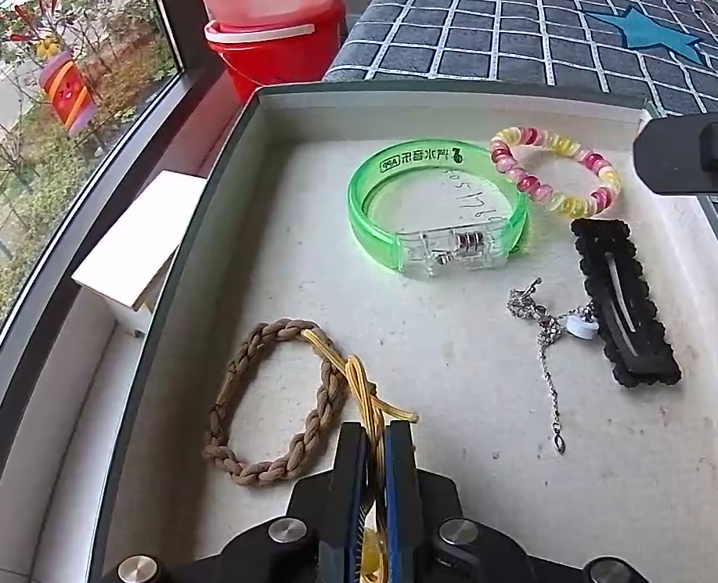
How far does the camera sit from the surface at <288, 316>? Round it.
18 centimetres

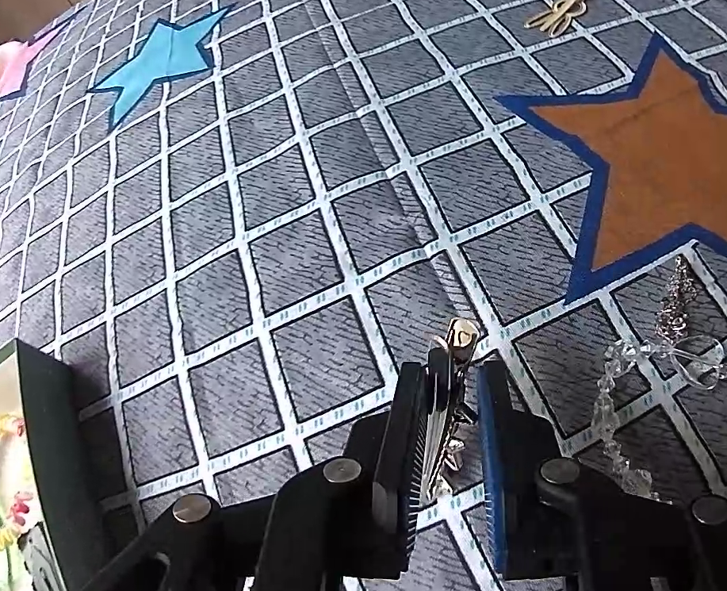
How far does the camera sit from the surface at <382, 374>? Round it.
16 centimetres

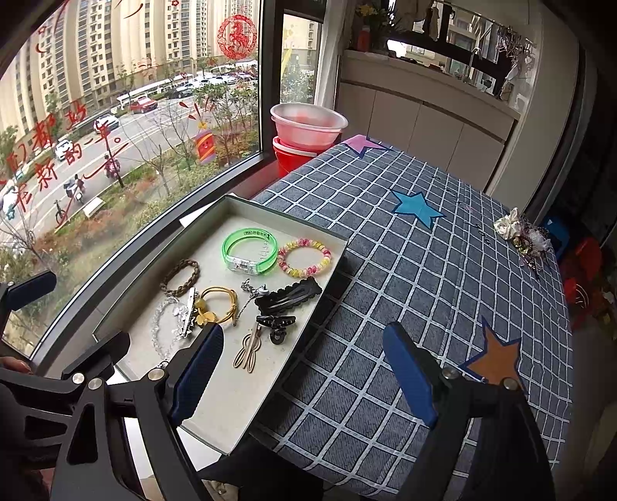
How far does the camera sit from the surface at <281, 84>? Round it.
104 centimetres

